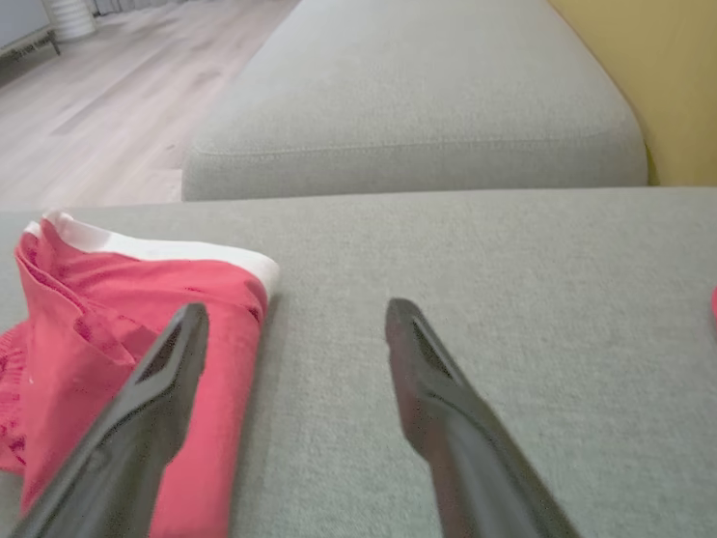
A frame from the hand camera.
is the camera less than 50 inches away from pixel (547, 50)
Reply YES or NO.
YES.
How far does the camera sit from pixel (222, 393)?
8.1 inches.
Camera-to-pixel (97, 31) range?
121.2 inches.
How far is pixel (243, 518) from where the picture was taken?
7.6 inches.
